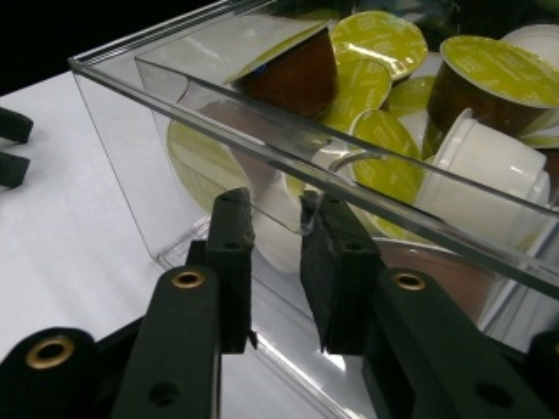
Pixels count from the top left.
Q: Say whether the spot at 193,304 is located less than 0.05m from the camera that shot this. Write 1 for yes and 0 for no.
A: 0
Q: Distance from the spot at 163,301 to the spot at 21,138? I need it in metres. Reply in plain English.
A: About 0.316m, straight-line.
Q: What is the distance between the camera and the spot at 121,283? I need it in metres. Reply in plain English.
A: Estimated at 0.196m.
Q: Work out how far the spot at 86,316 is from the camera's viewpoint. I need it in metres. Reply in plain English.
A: Depth: 0.182m.
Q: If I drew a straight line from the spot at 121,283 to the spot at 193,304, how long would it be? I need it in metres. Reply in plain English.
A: Somewhere around 0.151m.
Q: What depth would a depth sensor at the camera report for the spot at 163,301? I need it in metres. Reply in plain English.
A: Its depth is about 0.064m.
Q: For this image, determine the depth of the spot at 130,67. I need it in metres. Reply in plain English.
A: I'd estimate 0.141m.
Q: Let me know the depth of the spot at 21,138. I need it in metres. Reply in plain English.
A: The depth is 0.300m.
